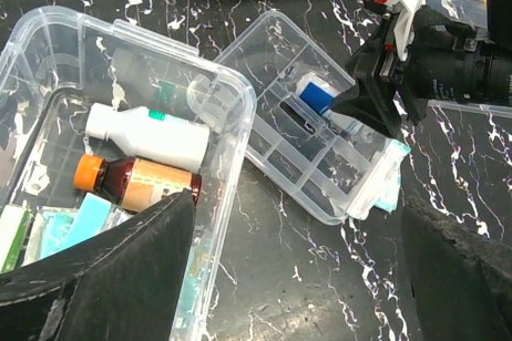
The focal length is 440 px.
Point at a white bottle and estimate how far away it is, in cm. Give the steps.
Pixel: (144, 132)
Opposite edges: (88, 117), (205, 149)
Span in the image = sqrt((205 - 88)**2 + (149 - 117)**2) = 121 px
True span ~ 10.1 cm
Distance from the camera = focal length * true span / span in the image = 440 * 10.1 / 121 = 36.7 cm
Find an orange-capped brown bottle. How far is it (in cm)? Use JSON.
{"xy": [134, 184], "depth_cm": 35.0}
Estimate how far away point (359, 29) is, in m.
0.554
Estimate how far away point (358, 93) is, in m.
0.387
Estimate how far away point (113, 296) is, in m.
0.088
